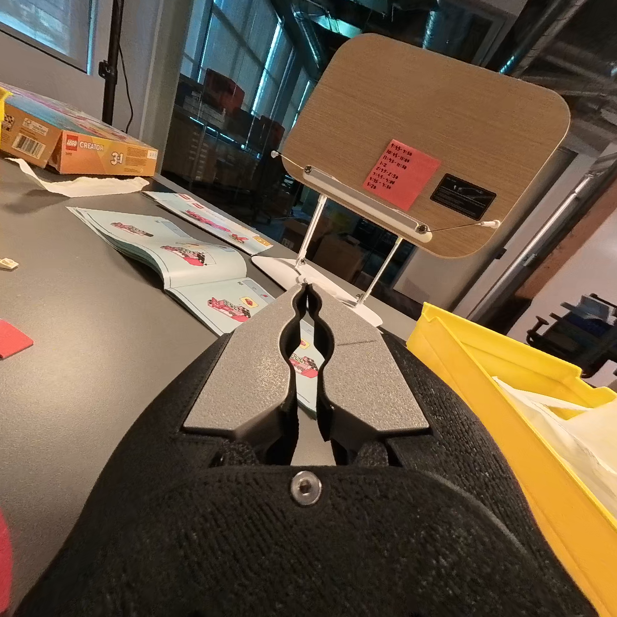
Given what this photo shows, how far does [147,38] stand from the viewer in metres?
2.45

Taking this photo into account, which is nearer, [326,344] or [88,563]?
[88,563]

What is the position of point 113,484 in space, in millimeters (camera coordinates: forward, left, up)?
(54, 41, -37)

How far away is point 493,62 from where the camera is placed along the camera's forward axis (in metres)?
2.51

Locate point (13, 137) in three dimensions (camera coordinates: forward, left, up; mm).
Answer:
(343, 391, 227)

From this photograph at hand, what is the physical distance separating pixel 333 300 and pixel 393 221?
28.6 cm

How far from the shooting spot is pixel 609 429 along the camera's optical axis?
7.37 inches

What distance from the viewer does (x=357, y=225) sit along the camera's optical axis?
4.08m

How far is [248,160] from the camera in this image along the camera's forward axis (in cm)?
423.5

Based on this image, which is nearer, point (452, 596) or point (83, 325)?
point (452, 596)

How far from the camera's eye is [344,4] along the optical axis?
10.303ft

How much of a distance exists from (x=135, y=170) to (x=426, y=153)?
55.6cm

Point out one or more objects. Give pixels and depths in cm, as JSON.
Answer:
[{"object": "grey desk", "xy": [83, 334], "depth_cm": 18.1}, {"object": "wooden book stand", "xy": [417, 117], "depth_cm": 36.4}, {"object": "open instruction booklet", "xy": [187, 263], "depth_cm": 28.8}]

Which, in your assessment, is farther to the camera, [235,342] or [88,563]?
[235,342]

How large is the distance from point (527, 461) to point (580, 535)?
0.03 metres

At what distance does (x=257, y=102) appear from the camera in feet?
15.08

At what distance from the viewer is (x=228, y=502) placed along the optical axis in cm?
4.8

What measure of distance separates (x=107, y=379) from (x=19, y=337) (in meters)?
0.06
